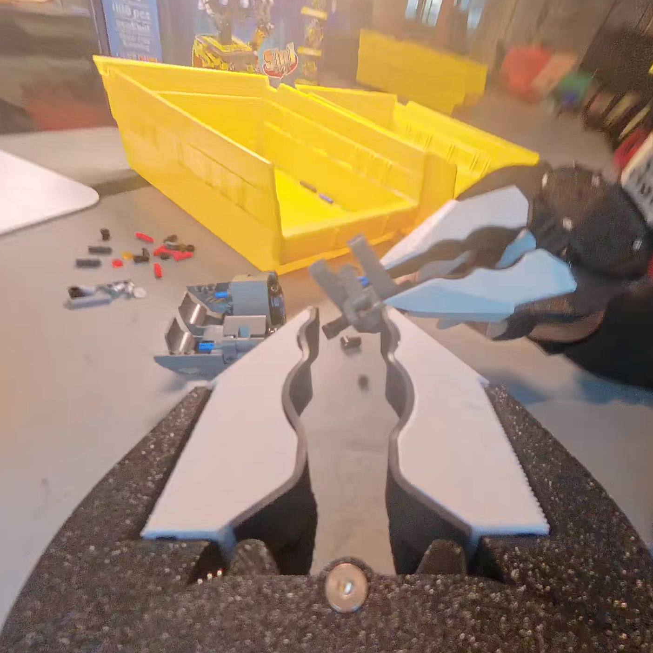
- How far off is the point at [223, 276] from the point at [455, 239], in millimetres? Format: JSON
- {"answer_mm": 220}
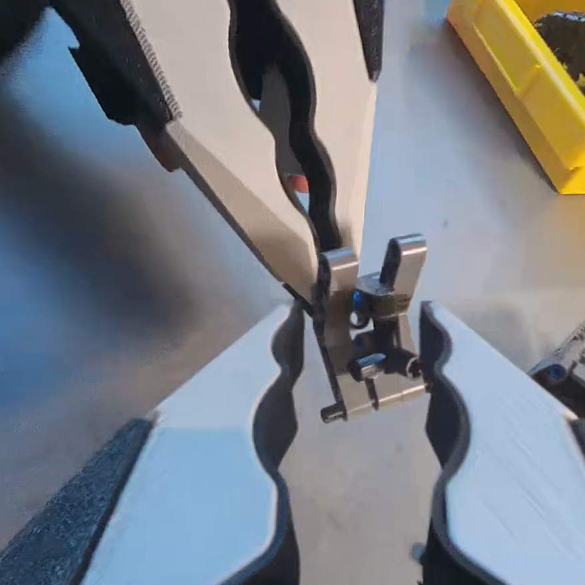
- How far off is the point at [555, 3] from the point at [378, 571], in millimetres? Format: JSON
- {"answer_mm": 462}
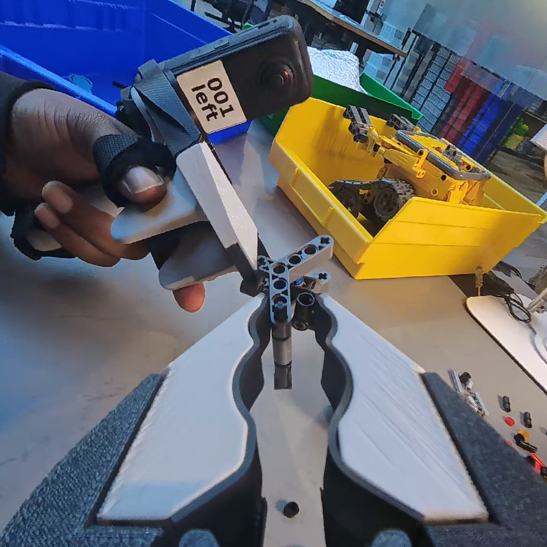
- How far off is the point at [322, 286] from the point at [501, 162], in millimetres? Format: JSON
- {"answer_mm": 5586}
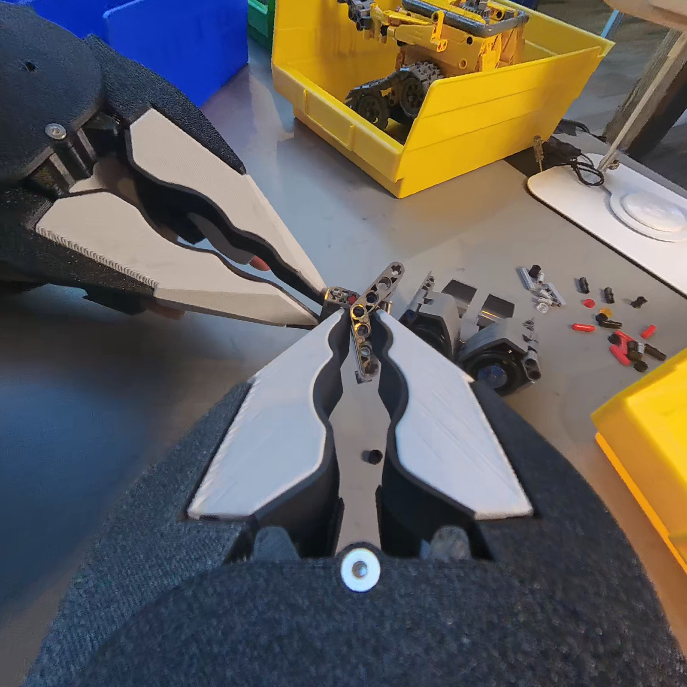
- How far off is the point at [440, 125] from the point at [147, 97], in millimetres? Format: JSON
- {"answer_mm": 230}
